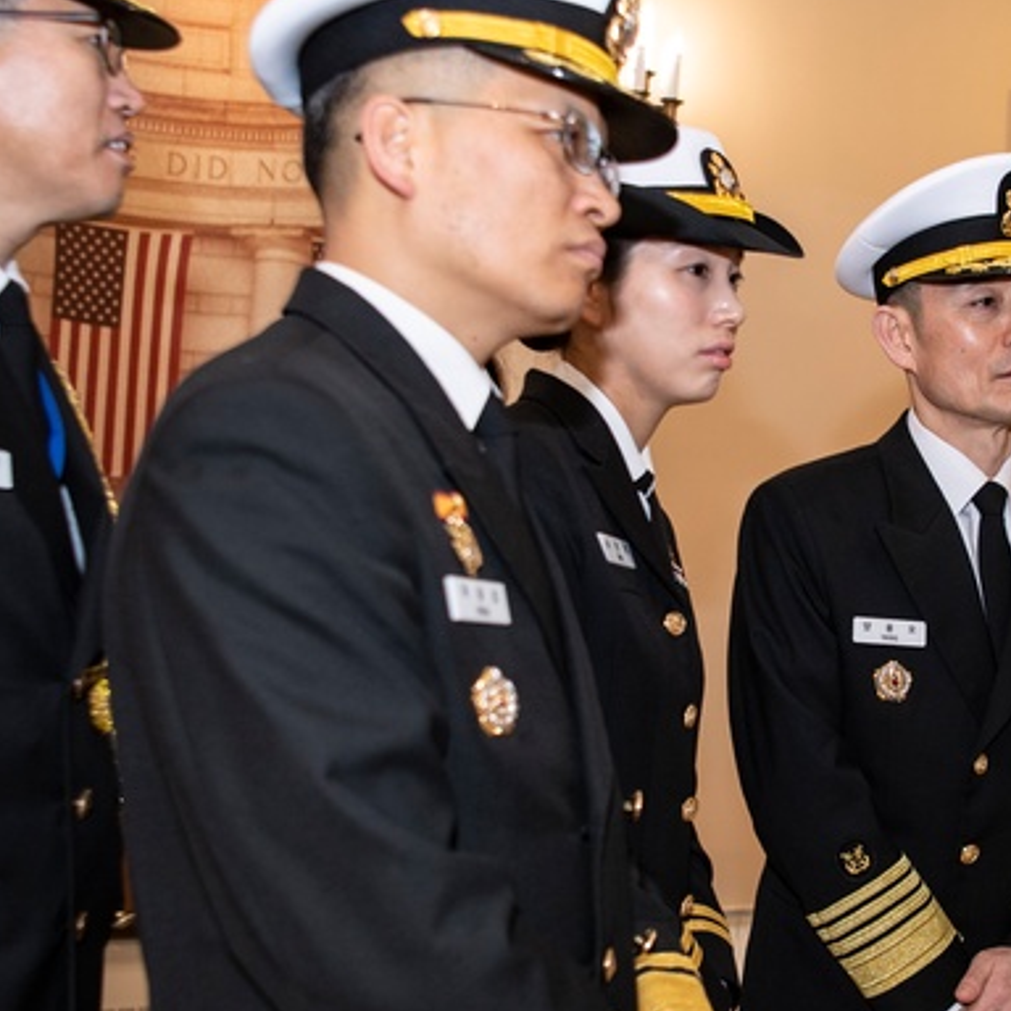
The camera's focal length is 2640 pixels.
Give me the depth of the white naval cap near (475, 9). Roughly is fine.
186 cm.
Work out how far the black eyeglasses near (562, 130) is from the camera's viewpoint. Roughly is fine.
189 cm.
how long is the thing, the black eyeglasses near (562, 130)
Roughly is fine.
16 cm.
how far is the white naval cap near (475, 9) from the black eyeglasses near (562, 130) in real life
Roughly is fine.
10 cm.
